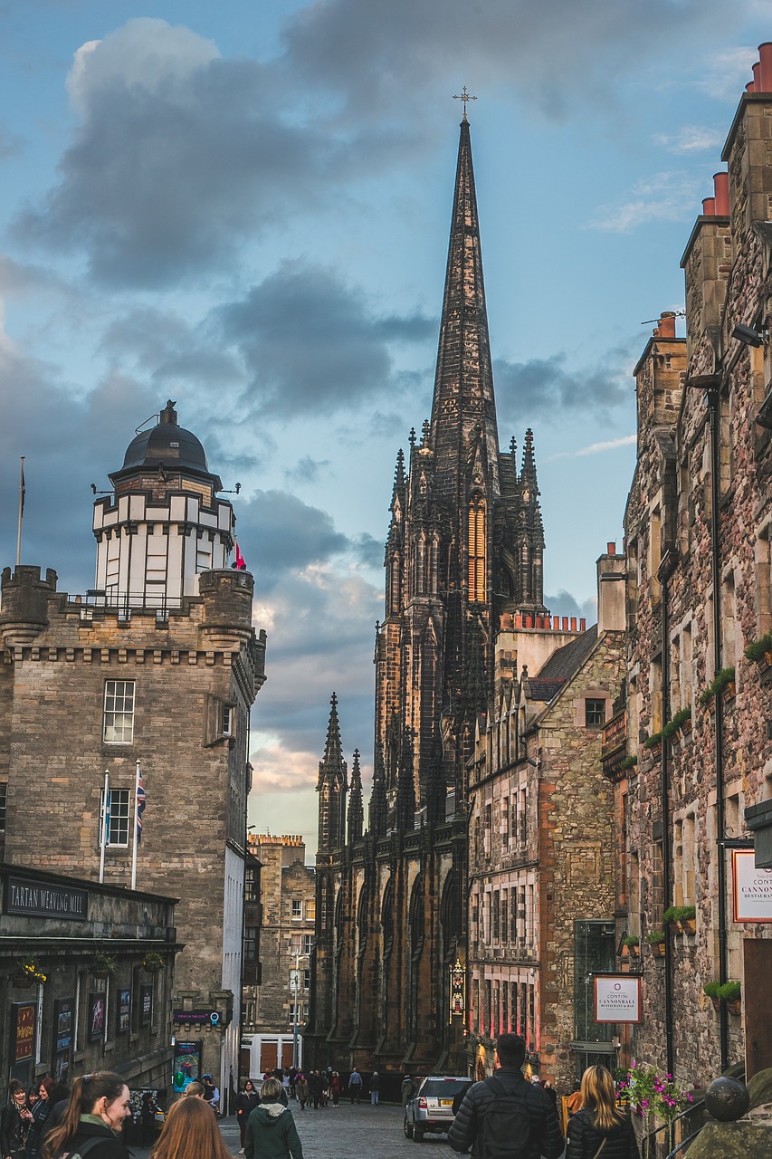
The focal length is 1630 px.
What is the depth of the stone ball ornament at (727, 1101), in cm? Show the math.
Opposite edges: (726, 1076), (726, 1122)
Physical size ≈ 23.3 cm
Apparent size = 1122 - 1076 = 46 px
Distance = focal length × physical size / apparent size = 1630 × 23.3 / 46 = 825.6 cm
